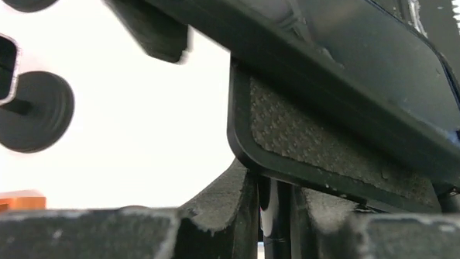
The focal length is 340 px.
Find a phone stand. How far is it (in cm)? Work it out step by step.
Position in the image: (29, 122)
Opposite edges: (5, 146), (64, 79)
Size in the image = √((64 - 5)² + (146 - 79)²) = 89 px
Physical size ≈ 11.2 cm
Distance = focal length × physical size / size in the image = 340 × 11.2 / 89 = 42.8 cm
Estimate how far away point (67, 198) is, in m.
0.420
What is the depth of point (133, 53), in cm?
46.3
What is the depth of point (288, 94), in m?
0.094
